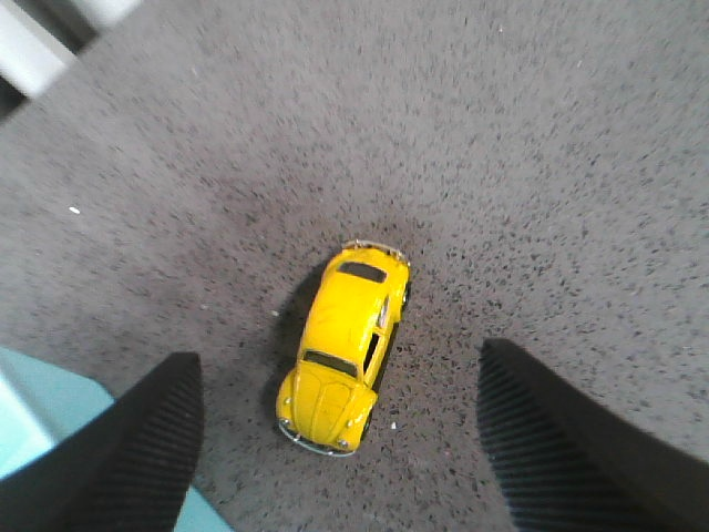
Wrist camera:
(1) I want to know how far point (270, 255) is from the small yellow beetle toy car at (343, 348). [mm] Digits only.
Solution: 104
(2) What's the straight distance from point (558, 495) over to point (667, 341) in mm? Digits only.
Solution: 251
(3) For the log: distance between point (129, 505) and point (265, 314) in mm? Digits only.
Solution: 260
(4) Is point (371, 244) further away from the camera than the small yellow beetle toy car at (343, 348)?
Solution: yep
